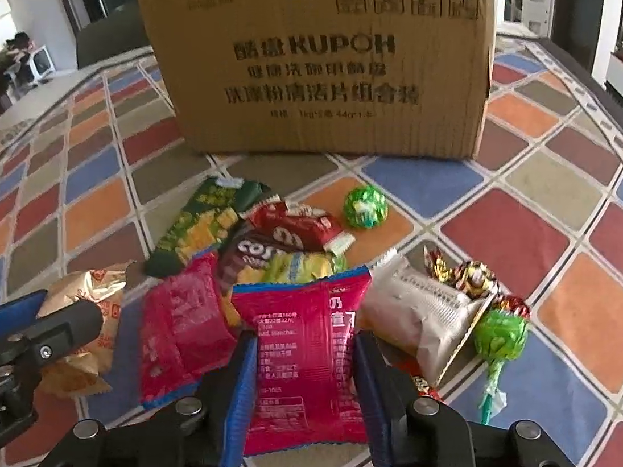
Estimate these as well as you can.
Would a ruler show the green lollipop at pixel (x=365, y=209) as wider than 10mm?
Yep

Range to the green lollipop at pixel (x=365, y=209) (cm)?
Around 19.1cm

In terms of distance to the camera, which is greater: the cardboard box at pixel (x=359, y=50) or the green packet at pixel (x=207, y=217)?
The green packet

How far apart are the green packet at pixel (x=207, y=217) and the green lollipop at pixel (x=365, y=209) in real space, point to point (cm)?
Around 9.8cm

